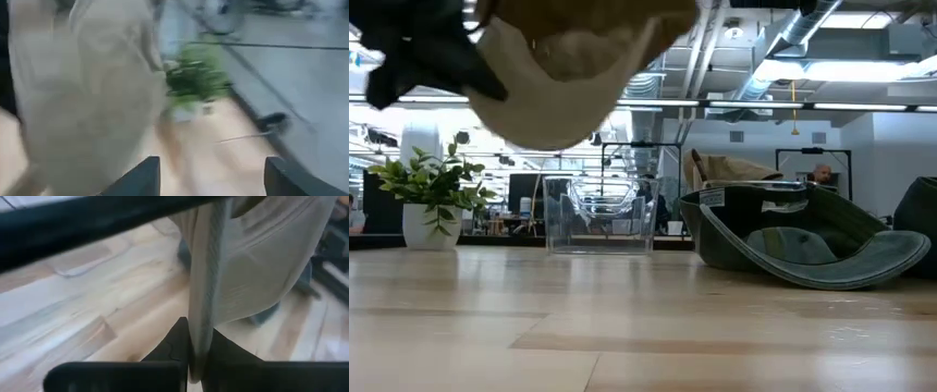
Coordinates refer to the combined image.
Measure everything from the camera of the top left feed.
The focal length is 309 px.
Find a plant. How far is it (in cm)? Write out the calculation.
Position in the image: (197, 80)
Opposite edges: (187, 44), (202, 101)
Apparent span = √((202 - 187)² + (101 - 44)²) = 59 px
Actual span ≈ 11.8 cm
Depth = focal length · actual span / apparent span = 309 · 11.8 / 59 = 61.8 cm
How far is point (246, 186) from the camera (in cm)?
53.1
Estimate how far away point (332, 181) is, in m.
1.913
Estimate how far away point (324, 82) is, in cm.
314.7
